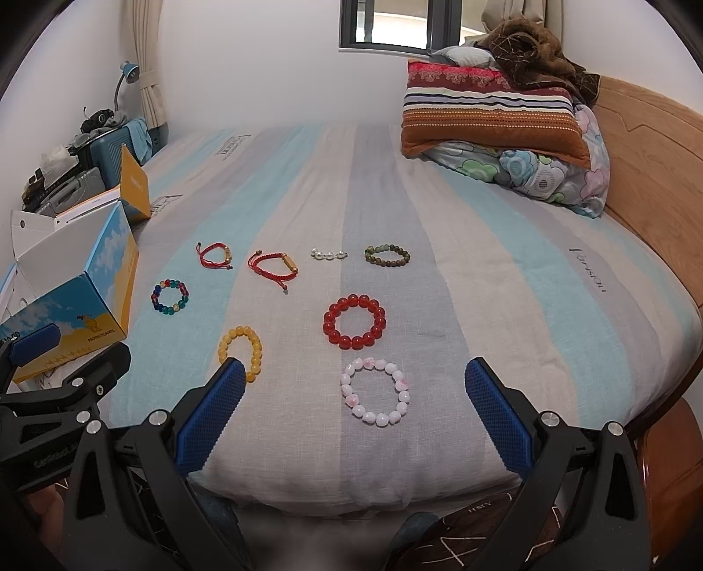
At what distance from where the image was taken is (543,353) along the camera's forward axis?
0.285 m

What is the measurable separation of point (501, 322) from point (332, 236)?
298mm

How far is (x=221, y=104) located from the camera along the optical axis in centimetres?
102.1

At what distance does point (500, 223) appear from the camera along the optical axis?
0.538 metres

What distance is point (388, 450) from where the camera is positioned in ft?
0.703

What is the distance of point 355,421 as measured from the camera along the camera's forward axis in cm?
23.3

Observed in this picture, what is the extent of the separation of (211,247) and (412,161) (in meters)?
0.735

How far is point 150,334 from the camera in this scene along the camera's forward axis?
277 mm

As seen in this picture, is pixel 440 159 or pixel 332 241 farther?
pixel 440 159

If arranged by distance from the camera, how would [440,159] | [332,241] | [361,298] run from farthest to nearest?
[440,159] → [332,241] → [361,298]

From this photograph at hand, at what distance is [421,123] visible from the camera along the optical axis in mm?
786

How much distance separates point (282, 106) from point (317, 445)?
137.5 centimetres

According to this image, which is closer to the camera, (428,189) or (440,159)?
(428,189)

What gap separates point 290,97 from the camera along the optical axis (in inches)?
41.22

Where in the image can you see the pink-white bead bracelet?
[375, 392]

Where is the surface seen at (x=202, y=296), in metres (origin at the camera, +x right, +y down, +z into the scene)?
(-0.219, 0.015, 0.333)

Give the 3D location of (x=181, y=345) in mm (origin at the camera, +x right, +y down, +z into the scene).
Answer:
(-218, 73, 274)

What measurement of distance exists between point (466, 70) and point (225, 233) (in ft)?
3.211
